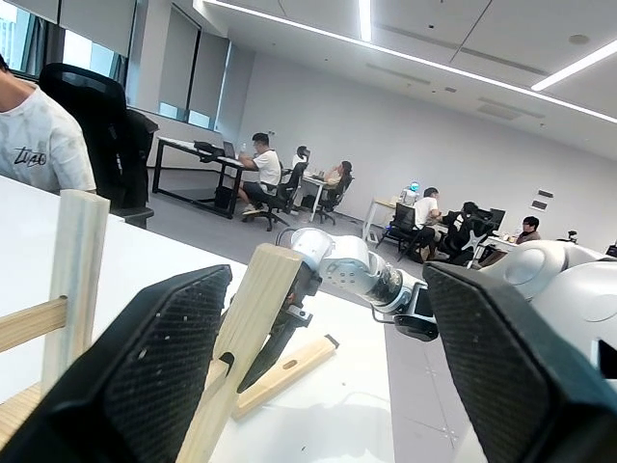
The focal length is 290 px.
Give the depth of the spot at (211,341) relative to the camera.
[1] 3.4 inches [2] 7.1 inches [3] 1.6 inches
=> 1
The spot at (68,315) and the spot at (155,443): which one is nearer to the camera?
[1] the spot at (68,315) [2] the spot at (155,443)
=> 2
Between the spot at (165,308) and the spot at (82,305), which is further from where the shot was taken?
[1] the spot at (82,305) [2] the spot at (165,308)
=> 1
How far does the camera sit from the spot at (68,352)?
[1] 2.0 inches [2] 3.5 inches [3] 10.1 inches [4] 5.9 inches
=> 3
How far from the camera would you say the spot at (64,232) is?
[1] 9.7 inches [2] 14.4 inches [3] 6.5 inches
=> 1
